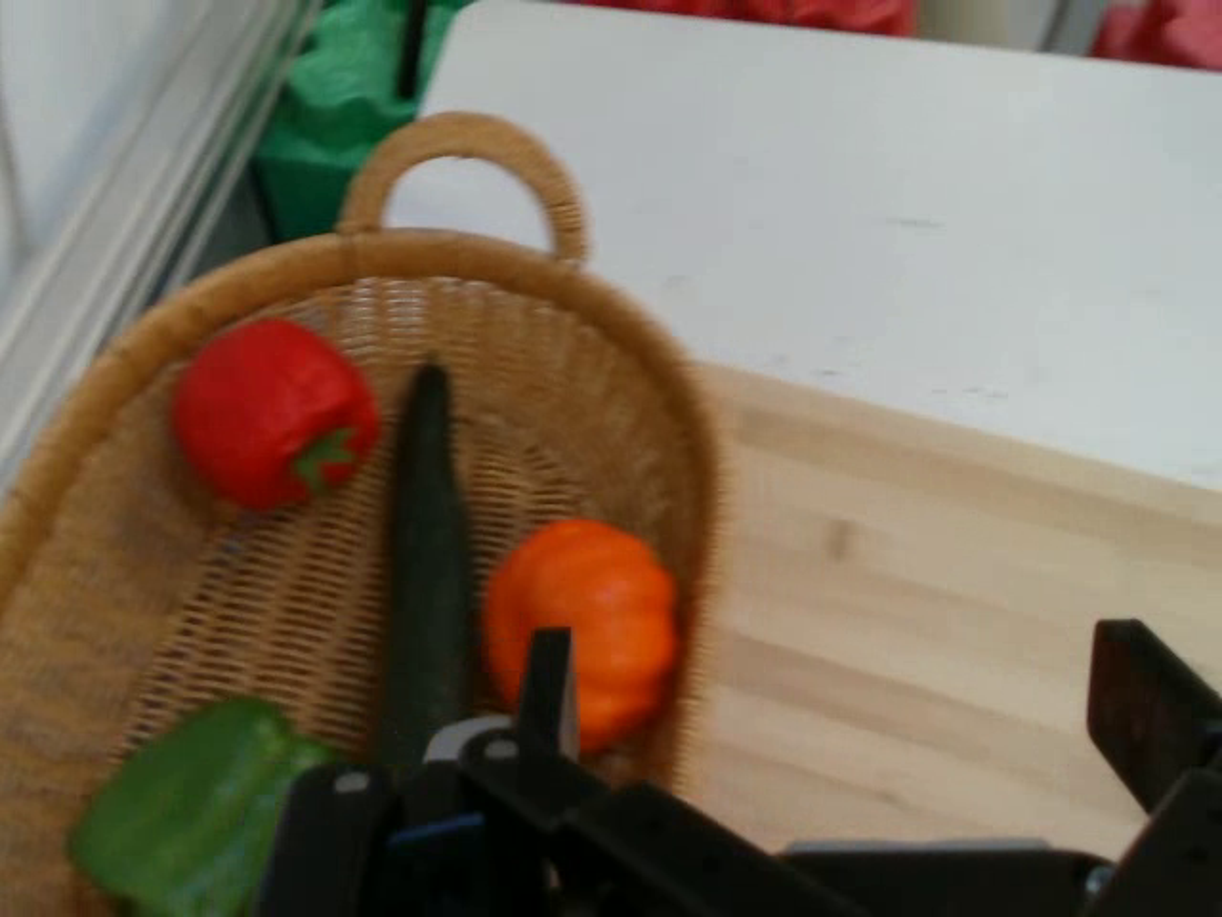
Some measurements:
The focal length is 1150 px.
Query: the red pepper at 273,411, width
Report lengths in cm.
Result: 7.2
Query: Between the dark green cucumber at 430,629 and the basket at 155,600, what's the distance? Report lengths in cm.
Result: 12.2
